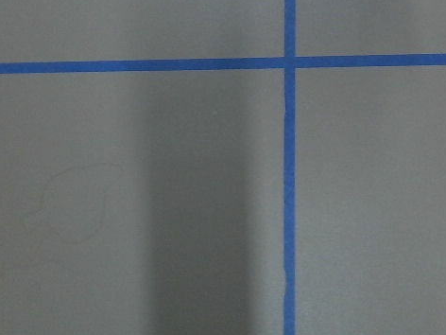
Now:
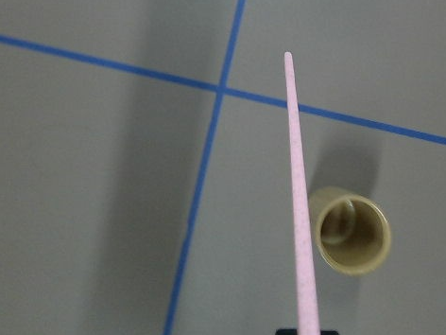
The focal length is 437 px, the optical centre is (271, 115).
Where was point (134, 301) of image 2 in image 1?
out of view
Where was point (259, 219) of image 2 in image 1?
[390, 244]
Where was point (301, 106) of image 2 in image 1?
[418, 59]
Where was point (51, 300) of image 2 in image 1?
out of view
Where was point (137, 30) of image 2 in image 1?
[150, 5]
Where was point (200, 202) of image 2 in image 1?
[296, 235]
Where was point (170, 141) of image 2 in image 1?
[232, 155]
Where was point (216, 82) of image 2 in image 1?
[280, 54]
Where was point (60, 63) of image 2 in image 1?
[57, 78]
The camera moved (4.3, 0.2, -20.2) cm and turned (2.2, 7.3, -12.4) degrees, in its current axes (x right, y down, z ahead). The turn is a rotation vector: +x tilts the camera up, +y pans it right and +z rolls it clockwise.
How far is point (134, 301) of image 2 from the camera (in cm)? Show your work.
Same point in image 1: out of view, so can't triangulate
Depth ~ 56.7 cm
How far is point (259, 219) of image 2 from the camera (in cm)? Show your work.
Same point in image 1: (390, 244)
Lens distortion: small
With the camera's turn undone = (390, 244) rotated by (-2.2, -7.3, 12.4) degrees = (302, 276)
Disparity in y = 276 - 219 = 57 px
Pixels from centre = 276 - 115 = 161 px
Depth = (focal length * move down - pixels from centre * move ahead) / disparity = (437 * 0.2 - 161 * (-20.2)) / 57 = (87.4 - (-3252.2)) / 57 = 3339.6 / 57 = 58.6 cm
